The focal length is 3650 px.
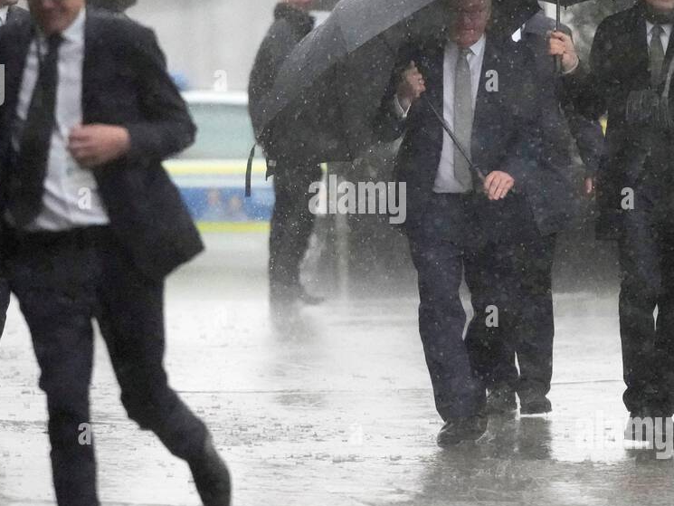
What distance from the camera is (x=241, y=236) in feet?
126

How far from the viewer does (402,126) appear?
48.0ft

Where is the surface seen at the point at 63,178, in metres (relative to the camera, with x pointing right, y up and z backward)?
(-0.67, 0.18, -9.00)

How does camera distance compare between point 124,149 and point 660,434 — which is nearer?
point 124,149

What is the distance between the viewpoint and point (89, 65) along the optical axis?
9002 mm

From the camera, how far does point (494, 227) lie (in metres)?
14.7

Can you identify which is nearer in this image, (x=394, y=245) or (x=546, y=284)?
(x=546, y=284)

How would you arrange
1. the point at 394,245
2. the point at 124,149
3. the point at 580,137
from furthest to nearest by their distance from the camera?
the point at 394,245
the point at 580,137
the point at 124,149

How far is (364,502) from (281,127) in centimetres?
274

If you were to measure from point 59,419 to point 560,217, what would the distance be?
6.23 metres

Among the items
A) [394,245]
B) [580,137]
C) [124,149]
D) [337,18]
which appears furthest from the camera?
[394,245]

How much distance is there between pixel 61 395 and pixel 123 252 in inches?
16.3

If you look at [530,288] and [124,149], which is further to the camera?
[530,288]

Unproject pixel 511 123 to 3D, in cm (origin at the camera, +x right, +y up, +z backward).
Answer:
(70, 52, -1467)

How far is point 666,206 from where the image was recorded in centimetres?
1395

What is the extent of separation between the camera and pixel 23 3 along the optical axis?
20.2m

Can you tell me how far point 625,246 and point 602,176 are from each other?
36 cm

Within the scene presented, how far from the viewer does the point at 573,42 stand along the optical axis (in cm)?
1510

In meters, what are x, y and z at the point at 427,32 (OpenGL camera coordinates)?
(0.36, 0.88, -14.52)

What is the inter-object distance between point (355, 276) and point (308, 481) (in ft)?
50.0

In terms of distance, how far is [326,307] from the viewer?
82.1 ft

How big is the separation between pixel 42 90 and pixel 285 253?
1690cm

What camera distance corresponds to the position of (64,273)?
896cm
